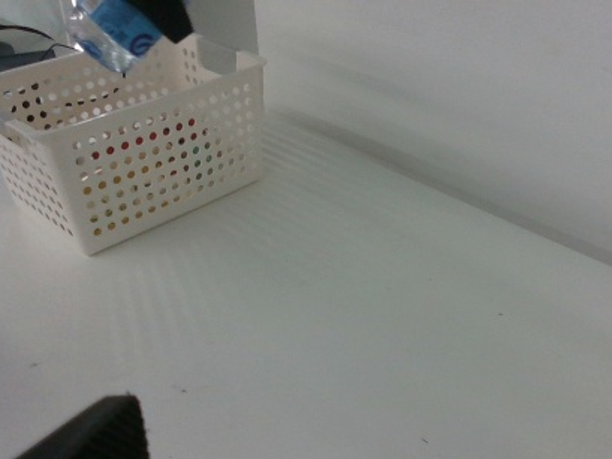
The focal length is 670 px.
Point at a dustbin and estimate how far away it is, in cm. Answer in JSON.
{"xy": [130, 157], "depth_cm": 69.0}
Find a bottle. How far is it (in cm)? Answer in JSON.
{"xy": [115, 30], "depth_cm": 54.7}
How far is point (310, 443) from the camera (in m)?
0.498
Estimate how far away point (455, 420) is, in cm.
51.3
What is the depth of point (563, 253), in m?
0.687
